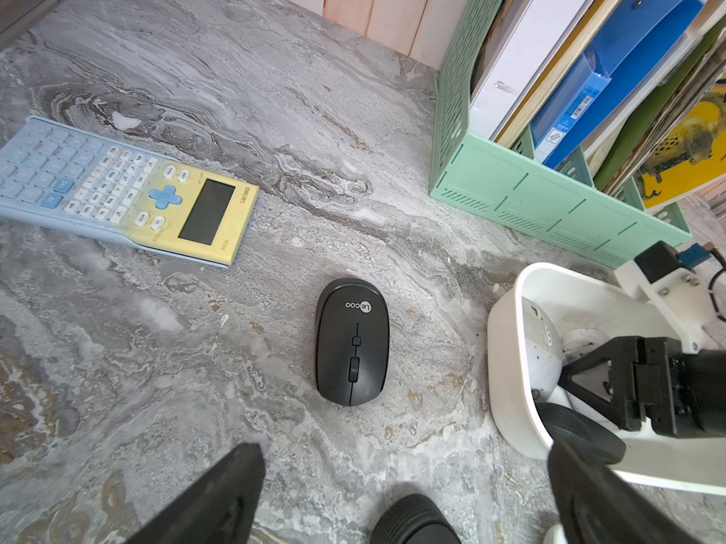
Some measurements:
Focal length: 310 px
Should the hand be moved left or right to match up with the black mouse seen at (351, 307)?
Left
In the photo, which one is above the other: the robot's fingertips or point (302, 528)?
The robot's fingertips
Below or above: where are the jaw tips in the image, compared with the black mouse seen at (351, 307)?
Below
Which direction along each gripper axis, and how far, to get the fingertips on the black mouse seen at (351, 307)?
4.2 cm left, then 3.7 cm down, then 13.9 cm forward
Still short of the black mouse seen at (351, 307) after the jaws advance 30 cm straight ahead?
No
